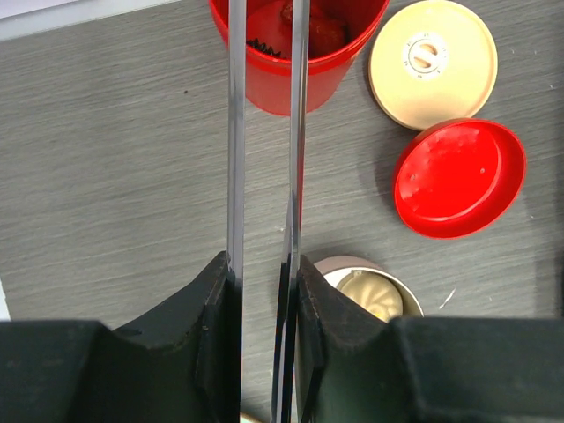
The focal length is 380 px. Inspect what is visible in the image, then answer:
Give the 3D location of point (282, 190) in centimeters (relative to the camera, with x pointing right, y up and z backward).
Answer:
(0.0, 2.0, -36.4)

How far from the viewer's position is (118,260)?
1.189ft

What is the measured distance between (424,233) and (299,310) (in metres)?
0.280

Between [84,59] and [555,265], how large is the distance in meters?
0.494

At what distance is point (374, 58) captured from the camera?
1.126ft

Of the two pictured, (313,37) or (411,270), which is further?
(411,270)

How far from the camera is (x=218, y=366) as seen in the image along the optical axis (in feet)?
0.316

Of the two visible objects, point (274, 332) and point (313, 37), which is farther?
point (274, 332)

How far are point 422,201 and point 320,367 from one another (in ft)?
1.045

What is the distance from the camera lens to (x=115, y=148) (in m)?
0.355

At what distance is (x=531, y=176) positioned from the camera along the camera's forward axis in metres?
0.372

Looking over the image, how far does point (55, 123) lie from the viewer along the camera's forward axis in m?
0.352

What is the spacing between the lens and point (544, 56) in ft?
1.195

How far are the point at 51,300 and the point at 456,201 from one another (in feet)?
1.315

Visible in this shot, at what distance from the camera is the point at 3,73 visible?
1.139 feet

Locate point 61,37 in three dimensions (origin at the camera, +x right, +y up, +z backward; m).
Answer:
(-0.207, 0.163, -0.347)

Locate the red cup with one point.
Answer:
[338,66]
